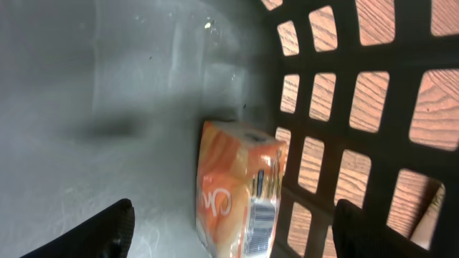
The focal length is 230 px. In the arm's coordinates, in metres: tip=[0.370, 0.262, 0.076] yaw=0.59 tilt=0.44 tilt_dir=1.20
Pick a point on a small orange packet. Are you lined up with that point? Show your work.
Small orange packet: at (241, 164)
Going straight down, the gripper lands at: (220, 200)
Offset right in the image: about 0.007 m
Offset up in the image: about 0.018 m
Image right, in the arm's axes = (cos(yaw), sin(yaw)) = (cos(0.59), sin(0.59)) = (0.831, 0.556)
Image up, in the arm's axes = (-sin(yaw), cos(yaw)) = (-0.556, 0.831)
Move = offset right * image right + offset up * image up = 0.007 * (0.831, 0.556) + 0.018 * (-0.556, 0.831) = (-0.004, 0.019) m
Goal = tip + move = (0.370, 0.262) + (-0.004, 0.019) = (0.366, 0.281) m
Length of the move = sqrt((-0.004)^2 + 0.019^2) = 0.019 m
Lined up (within 0.02 m)? 0.019 < 0.02, so yes
